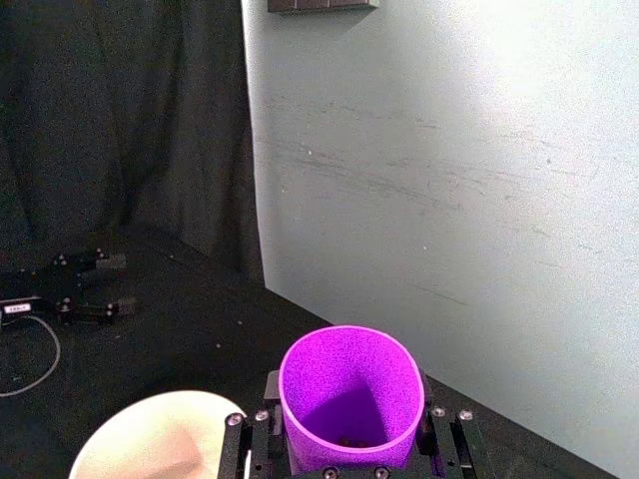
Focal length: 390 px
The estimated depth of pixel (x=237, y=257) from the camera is 40.5in.
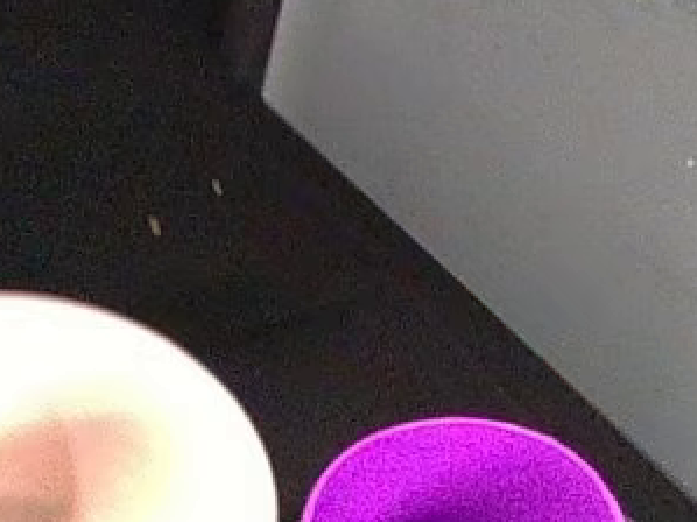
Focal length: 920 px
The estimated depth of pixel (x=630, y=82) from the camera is 29.2in.
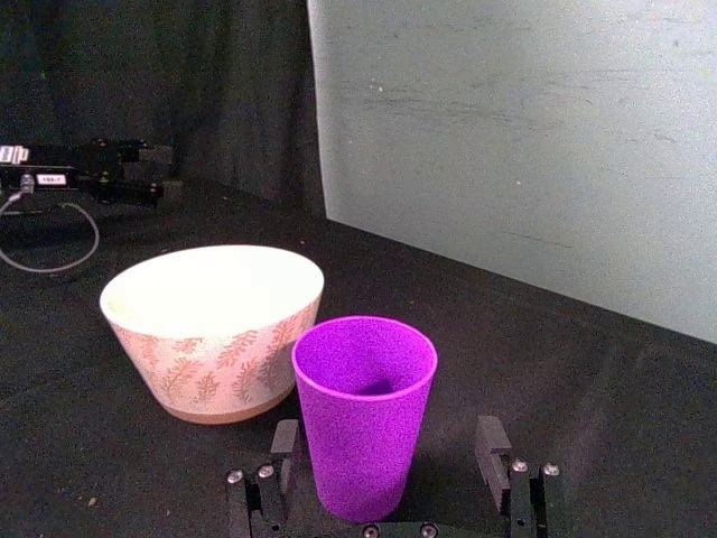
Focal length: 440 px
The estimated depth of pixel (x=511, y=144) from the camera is 29.0in.
